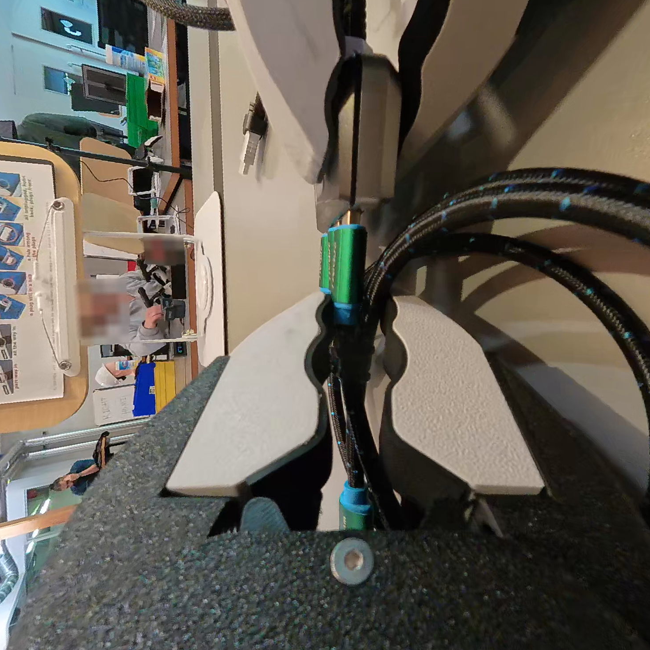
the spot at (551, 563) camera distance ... 5.0cm
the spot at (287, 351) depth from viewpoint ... 9.6cm
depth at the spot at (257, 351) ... 9.7cm
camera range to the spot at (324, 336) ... 10.2cm
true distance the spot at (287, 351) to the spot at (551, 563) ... 6.9cm
